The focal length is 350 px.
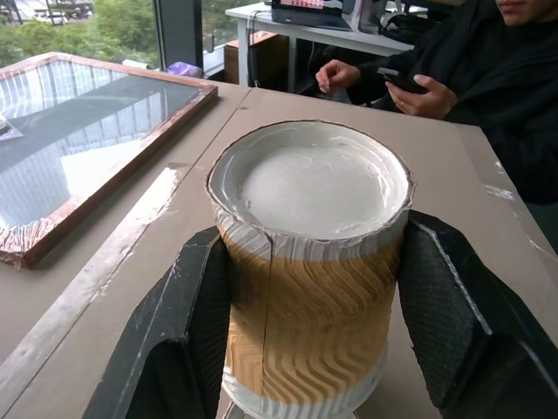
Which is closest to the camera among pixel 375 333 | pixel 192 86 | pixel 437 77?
pixel 375 333

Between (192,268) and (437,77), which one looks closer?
(192,268)

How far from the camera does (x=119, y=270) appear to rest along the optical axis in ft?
0.873

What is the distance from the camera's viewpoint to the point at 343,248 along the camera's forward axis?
75 millimetres

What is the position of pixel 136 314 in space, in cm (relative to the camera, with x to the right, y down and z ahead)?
(-2.7, 2.0, 6.5)

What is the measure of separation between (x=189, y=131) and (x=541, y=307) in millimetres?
421

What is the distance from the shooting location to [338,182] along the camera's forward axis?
9.7 centimetres

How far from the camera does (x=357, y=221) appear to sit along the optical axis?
0.268 ft

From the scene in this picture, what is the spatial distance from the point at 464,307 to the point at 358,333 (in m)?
0.033

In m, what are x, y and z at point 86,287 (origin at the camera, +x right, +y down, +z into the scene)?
(-0.142, 0.057, 0.251)

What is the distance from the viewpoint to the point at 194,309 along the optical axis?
0.063 meters

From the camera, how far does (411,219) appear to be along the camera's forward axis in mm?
89

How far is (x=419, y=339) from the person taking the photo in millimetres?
78

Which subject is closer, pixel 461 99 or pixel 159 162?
pixel 159 162

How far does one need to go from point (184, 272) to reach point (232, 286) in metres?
0.021

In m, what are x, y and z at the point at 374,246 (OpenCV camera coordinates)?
(0.022, 0.008, 0.079)

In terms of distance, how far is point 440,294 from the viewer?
0.070 meters

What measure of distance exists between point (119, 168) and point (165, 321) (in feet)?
1.081

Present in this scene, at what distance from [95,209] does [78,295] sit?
0.330 feet

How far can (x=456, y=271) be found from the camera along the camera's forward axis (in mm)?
66

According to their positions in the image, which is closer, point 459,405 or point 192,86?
point 459,405

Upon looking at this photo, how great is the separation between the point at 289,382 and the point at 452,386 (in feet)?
0.140

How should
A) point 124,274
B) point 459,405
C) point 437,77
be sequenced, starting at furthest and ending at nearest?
point 437,77
point 124,274
point 459,405
